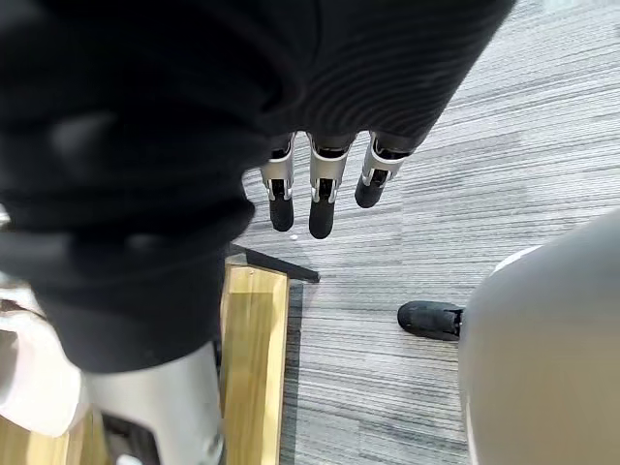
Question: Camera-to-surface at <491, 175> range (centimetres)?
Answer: 52.6 cm

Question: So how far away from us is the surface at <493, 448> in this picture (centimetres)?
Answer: 13.3 cm

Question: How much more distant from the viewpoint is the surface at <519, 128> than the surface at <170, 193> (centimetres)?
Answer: 47.3 cm

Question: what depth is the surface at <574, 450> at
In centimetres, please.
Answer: 11.1 cm

